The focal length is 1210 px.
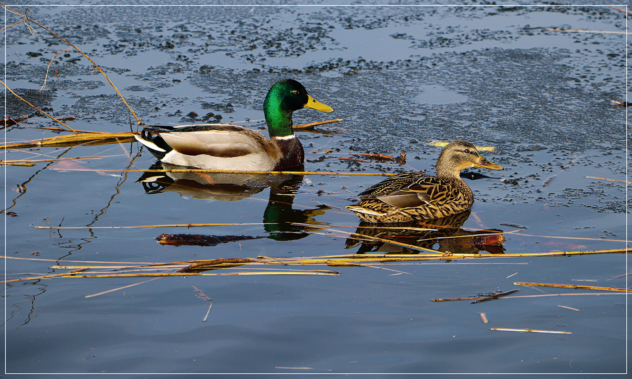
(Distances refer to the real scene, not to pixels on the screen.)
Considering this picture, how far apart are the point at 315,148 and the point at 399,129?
3.13ft

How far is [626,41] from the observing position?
1622 centimetres

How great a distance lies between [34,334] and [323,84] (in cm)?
888

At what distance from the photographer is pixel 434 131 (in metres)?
12.1

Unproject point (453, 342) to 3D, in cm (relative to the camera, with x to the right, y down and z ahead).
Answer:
(65, 73, 577)

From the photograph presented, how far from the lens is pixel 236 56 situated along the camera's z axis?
16047mm

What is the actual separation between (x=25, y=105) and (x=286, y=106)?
3.06 meters

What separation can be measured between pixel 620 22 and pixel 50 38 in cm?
839

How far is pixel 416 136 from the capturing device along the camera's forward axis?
1200cm

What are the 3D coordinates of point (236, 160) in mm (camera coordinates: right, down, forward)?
(-711, -259, 10875)

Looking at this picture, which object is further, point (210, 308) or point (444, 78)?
point (444, 78)

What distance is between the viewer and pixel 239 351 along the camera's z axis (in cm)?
561

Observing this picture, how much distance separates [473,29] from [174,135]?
8.35m

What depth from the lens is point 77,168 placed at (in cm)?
1043

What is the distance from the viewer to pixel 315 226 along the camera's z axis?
27.9 ft

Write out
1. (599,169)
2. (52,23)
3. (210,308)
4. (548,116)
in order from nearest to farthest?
(210,308) < (599,169) < (548,116) < (52,23)

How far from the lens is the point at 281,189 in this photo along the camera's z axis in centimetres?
1019

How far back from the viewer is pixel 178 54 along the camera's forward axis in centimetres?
1605

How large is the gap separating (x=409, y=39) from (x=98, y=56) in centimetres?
450

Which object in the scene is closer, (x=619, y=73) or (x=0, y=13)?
(x=619, y=73)

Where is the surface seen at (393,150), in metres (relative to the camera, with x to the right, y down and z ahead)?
(0.72, -0.36, 11.42)

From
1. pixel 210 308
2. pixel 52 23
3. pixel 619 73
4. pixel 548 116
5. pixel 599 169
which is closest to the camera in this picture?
pixel 210 308

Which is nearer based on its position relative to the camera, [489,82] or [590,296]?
[590,296]
